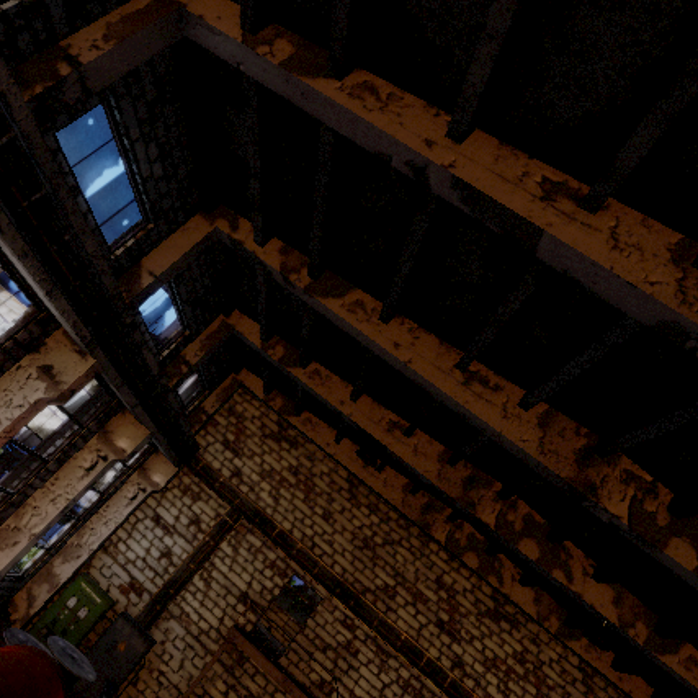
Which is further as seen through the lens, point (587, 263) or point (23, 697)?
point (23, 697)

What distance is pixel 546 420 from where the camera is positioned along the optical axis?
9800 millimetres

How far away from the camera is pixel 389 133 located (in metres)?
6.17

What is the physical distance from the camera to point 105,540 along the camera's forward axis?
1597cm

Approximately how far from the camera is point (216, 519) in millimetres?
16918

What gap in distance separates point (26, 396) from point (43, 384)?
0.32m

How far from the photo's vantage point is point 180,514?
1683 cm

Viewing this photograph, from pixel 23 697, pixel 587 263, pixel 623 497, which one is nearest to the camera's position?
pixel 587 263

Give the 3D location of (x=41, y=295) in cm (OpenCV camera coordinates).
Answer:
(-455, -80, 745)

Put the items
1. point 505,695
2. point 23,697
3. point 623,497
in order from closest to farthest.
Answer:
point 23,697
point 623,497
point 505,695

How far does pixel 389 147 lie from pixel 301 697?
556 inches

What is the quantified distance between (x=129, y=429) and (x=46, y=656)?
529cm

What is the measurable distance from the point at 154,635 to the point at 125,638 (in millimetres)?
892

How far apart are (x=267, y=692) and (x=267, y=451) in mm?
7084

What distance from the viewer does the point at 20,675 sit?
316 inches

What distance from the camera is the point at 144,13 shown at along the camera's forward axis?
658cm

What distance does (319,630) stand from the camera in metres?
16.0

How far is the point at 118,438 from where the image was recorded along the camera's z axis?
13013 mm

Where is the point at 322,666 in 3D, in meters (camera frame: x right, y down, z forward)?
(-0.82, 9.46, 15.57)

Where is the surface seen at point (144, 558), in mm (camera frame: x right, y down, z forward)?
(-6485, 6606, 16125)

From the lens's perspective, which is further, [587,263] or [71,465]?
[71,465]

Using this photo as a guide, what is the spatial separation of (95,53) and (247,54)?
1841mm

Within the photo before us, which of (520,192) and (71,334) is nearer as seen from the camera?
(520,192)
